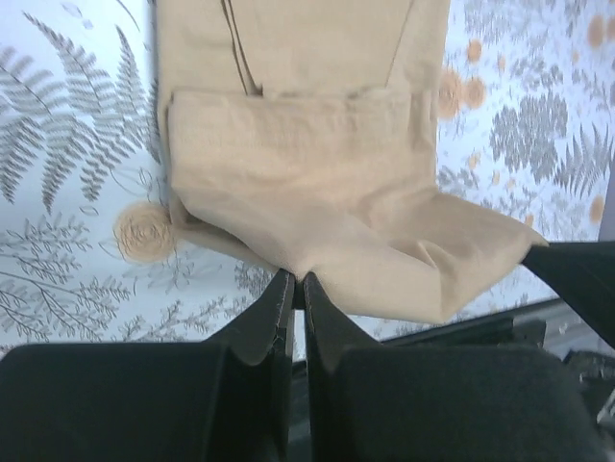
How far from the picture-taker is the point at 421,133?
1.067 feet

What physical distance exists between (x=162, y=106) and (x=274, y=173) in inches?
3.20

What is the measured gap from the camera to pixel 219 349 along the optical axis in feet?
0.11

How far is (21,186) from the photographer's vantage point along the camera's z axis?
0.20 meters

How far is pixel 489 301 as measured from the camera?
0.45 m

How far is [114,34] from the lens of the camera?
0.21 meters

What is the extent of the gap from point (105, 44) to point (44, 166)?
7.6 centimetres

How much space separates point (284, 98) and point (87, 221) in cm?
14.7

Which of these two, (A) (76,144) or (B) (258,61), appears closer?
(A) (76,144)

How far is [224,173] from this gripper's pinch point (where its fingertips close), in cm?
11.5

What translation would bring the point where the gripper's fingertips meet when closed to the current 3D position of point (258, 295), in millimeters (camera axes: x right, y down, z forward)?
(-31, 29, 138)

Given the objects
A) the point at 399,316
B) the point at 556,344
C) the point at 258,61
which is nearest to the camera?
the point at 399,316

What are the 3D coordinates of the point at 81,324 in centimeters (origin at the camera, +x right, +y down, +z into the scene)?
(-13.4, 5.5, 22.8)

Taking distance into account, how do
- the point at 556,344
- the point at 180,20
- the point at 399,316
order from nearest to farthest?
the point at 399,316 → the point at 180,20 → the point at 556,344

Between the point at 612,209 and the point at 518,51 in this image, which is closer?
the point at 518,51

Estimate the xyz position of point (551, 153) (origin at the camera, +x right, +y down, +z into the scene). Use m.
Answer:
(0.309, -0.099, 0.458)

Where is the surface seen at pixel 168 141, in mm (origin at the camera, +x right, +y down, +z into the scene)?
(-82, -58, 234)

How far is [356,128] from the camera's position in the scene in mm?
289

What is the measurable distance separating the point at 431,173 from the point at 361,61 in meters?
0.12

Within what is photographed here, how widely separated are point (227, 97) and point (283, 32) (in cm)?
6.3

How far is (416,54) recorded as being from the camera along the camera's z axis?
1.028 feet

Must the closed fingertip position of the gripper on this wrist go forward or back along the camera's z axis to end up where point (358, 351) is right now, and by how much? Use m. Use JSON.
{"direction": "back", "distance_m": 0.116}

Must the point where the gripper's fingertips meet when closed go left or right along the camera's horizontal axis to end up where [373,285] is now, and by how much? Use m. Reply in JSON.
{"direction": "right", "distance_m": 0.037}

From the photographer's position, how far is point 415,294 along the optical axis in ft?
0.67

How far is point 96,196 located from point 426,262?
0.20m

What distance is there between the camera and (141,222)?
0.775 feet

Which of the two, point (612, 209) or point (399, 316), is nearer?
point (399, 316)
